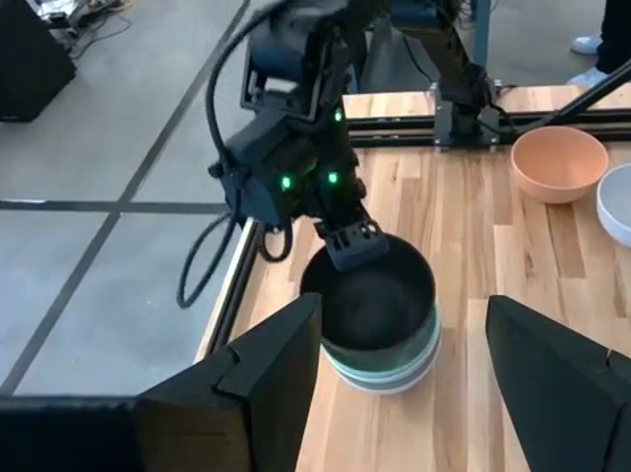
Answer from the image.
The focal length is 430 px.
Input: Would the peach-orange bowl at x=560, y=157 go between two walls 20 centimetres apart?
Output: Yes
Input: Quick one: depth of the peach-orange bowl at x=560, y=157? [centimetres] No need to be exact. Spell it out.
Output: Seventy-five centimetres
